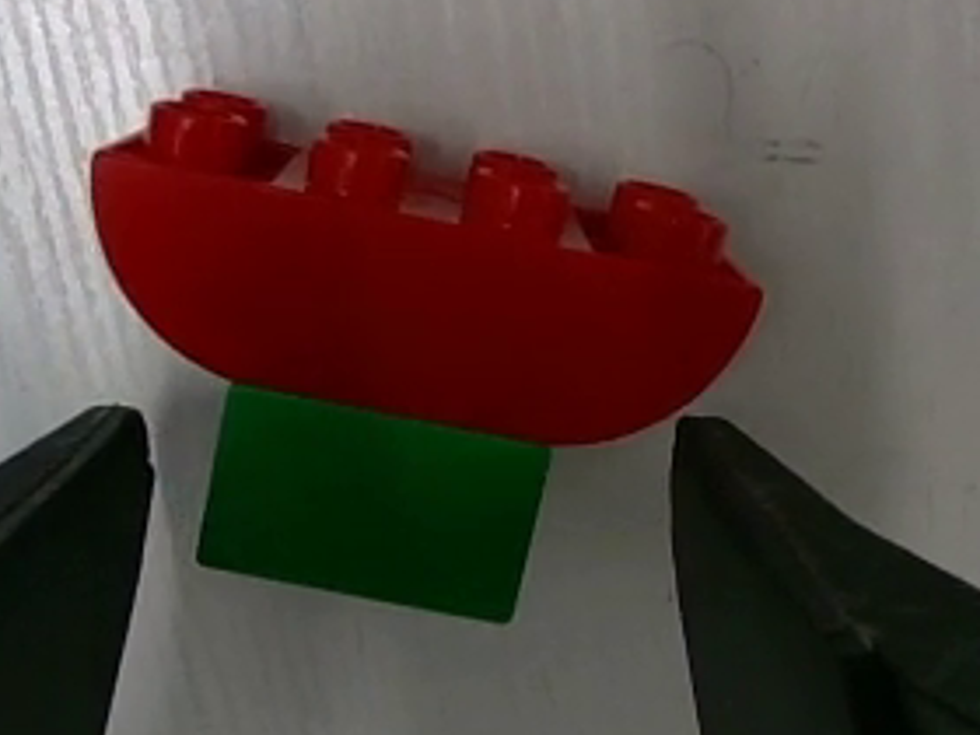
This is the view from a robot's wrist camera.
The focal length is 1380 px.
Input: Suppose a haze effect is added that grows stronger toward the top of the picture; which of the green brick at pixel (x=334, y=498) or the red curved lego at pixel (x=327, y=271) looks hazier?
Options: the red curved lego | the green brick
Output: the red curved lego
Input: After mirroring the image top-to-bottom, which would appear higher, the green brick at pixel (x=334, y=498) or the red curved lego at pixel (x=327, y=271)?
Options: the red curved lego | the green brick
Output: the green brick
